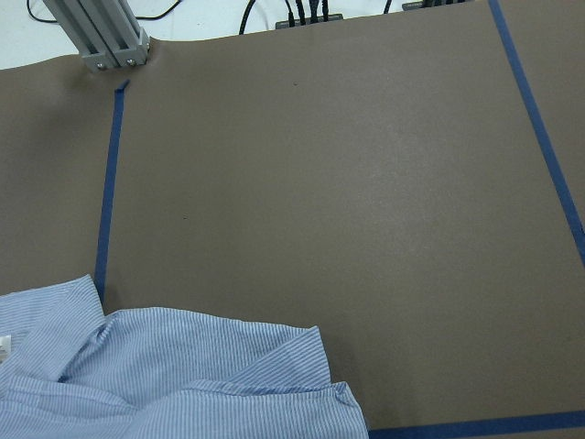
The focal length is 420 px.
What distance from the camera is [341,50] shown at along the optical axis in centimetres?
43.9

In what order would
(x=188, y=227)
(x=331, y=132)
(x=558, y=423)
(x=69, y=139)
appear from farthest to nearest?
(x=69, y=139)
(x=331, y=132)
(x=188, y=227)
(x=558, y=423)

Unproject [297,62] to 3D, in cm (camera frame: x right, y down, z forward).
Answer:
(0.6, -16.2, 43.8)

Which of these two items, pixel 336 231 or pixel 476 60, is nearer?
pixel 336 231

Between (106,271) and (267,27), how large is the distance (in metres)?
0.421

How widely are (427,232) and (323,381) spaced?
5.74 inches

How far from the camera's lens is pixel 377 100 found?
409 mm

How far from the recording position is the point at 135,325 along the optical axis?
0.339m

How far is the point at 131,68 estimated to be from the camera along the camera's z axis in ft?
1.488

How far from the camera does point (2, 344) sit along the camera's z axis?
0.346 metres

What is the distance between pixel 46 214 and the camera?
393 mm

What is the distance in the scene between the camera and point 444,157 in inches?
14.84

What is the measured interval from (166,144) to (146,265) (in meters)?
0.123

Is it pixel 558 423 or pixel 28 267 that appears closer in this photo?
pixel 558 423

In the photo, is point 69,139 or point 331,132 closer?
point 331,132

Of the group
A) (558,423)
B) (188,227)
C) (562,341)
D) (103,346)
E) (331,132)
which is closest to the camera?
(558,423)

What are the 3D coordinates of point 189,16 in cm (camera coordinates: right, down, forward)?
(-15.6, -30.6, 63.6)

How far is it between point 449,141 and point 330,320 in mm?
194

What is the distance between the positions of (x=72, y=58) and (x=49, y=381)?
1.117ft

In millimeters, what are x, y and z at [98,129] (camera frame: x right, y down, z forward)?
(-196, -91, 428)

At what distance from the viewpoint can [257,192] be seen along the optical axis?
379mm

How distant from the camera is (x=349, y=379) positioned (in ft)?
1.018

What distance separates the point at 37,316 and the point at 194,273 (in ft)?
0.439
